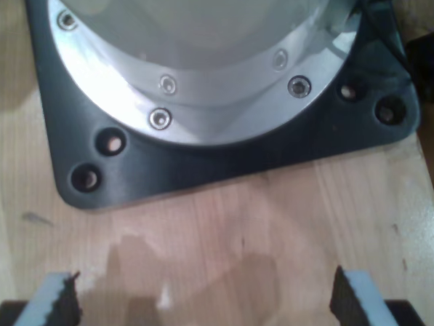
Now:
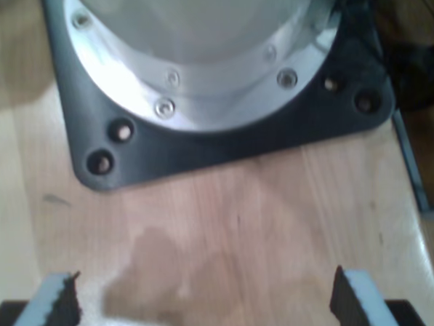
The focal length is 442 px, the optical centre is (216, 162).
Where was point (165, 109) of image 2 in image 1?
[160, 119]
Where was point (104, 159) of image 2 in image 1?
[91, 174]
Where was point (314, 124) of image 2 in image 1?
[329, 136]
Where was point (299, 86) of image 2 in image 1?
[313, 94]
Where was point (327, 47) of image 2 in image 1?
[345, 51]
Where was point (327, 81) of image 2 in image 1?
[344, 89]
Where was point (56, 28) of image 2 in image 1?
[39, 27]
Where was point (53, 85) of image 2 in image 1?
[35, 92]
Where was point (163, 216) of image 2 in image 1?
[158, 239]
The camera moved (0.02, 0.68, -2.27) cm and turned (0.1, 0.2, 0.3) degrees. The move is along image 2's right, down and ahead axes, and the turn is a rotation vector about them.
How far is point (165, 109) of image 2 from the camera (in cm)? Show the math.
In image 1: (160, 119)
Lens distortion: small
Corrected for the turn = (160, 119) rotated by (-0.1, -0.2, -0.3) degrees = (158, 120)
Parallax in y = 120 - 109 = 11 px
Pixels from centre = 120 - 162 = -42 px
Depth = (focal length · move down - pixels from centre · move ahead) / parallax = (442 · 0.68 - (-42) · (-2.27)) / 11 = (300.56 - 95.34) / 11 = 205.22 / 11 = 18.7 cm
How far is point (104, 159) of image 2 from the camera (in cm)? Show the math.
In image 1: (91, 174)
Lens distortion: small
Corrected for the turn = (91, 174) rotated by (-0.1, -0.2, -0.3) degrees = (89, 175)
Parallax in y = 175 - 159 = 16 px
Pixels from centre = 175 - 162 = 13 px
Depth = (focal length · move down - pixels from centre · move ahead) / parallax = (442 · 0.68 - 13 · (-2.27)) / 16 = (300.56 - (-29.51)) / 16 = 330.07 / 16 = 20.6 cm
